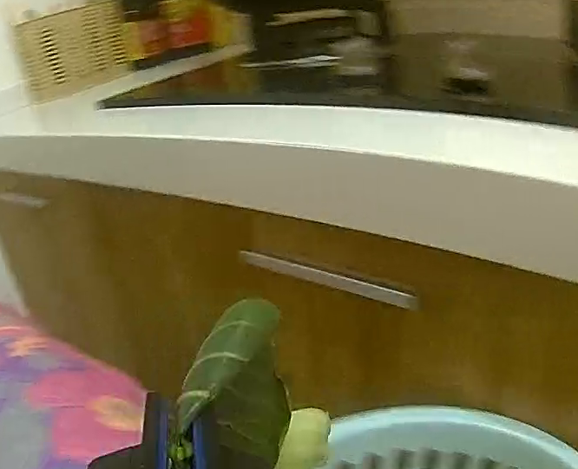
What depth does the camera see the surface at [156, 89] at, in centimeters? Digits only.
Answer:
56.8
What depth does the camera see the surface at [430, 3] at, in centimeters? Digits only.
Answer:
79.0
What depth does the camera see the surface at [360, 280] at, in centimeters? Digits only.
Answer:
34.8
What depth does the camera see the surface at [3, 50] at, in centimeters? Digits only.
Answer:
78.1
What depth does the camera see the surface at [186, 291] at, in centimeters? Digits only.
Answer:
50.2
